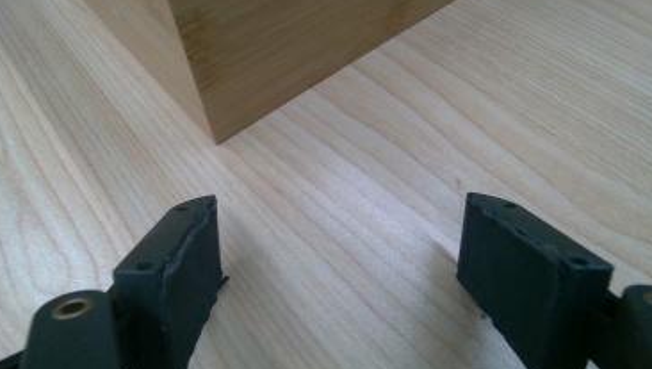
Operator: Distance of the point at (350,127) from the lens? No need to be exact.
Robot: 13 cm
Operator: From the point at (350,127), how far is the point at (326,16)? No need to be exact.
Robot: 4 cm
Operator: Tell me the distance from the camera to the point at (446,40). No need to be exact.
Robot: 16 cm
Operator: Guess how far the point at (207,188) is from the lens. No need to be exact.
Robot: 12 cm
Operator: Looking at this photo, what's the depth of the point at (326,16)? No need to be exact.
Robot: 12 cm
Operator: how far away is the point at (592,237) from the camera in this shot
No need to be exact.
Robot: 11 cm
